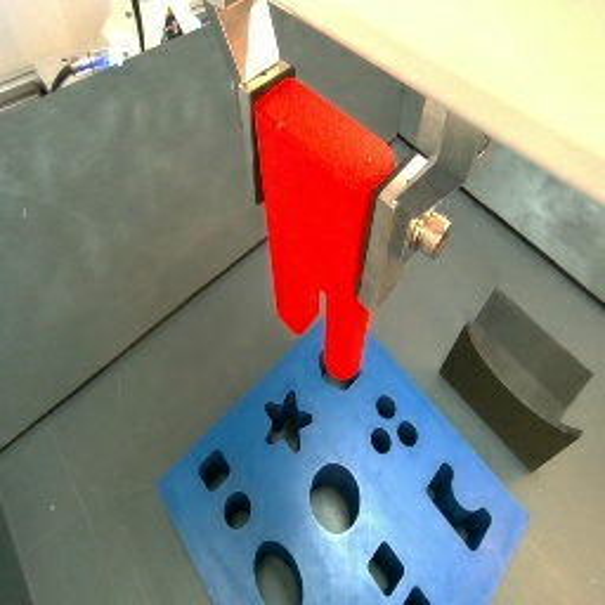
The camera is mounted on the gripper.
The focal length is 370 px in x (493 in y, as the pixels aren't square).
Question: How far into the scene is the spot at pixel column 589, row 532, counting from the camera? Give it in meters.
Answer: 0.361 meters

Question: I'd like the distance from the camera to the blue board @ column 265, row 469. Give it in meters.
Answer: 0.325 meters

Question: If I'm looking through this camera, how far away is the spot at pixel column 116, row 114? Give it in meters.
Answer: 0.396 meters

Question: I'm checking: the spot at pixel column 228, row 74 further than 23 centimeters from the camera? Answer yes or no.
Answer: yes

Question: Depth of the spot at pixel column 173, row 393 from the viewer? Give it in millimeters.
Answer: 405 millimeters

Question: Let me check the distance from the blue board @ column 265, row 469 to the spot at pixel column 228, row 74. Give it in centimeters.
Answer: 35.4 centimeters

